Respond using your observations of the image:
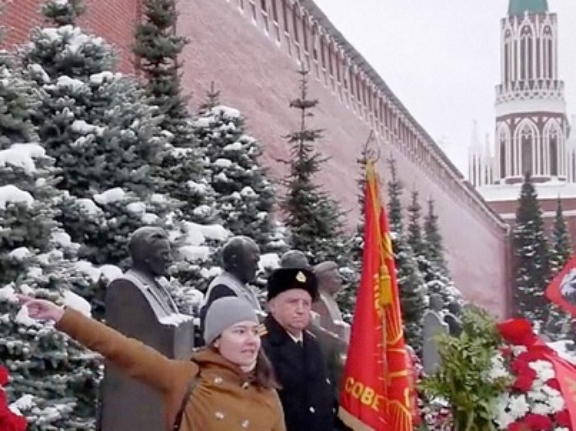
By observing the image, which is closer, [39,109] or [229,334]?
[229,334]

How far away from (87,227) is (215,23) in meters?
15.7

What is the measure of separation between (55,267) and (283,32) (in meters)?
25.3

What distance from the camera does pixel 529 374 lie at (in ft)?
14.1

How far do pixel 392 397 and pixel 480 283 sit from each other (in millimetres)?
69023

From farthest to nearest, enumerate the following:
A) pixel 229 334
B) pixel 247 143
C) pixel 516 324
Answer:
pixel 247 143, pixel 516 324, pixel 229 334

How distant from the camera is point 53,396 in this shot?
8872 mm

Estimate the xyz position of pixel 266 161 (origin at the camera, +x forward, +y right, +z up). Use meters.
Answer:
(29.22, -0.59, 1.44)

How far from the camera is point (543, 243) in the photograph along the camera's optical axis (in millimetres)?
73297

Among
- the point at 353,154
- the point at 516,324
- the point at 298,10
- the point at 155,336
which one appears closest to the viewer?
the point at 516,324

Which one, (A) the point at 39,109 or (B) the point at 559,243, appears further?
(B) the point at 559,243

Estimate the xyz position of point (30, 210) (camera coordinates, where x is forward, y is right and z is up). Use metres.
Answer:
(8.74, -2.11, 0.04)

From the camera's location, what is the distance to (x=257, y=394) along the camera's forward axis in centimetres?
368

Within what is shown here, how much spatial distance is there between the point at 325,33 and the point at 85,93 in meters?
28.5

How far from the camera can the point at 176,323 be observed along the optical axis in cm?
729

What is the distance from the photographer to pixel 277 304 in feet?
15.8

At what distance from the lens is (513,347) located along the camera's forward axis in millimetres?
4430

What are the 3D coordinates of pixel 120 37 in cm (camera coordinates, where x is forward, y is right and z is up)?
(1892, -294, 312)

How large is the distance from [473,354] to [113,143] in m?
7.69

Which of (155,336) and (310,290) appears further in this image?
(155,336)

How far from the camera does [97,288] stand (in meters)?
10.5

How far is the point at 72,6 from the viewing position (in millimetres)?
12868

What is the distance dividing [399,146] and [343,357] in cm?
4819
